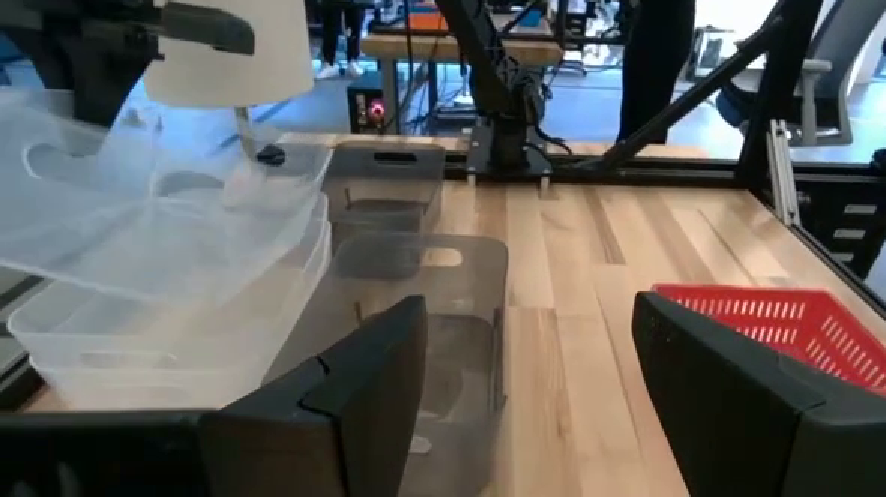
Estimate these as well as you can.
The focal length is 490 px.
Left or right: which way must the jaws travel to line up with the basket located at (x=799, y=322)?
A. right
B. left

A

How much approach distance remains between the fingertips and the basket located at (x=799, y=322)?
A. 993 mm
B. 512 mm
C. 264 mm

C

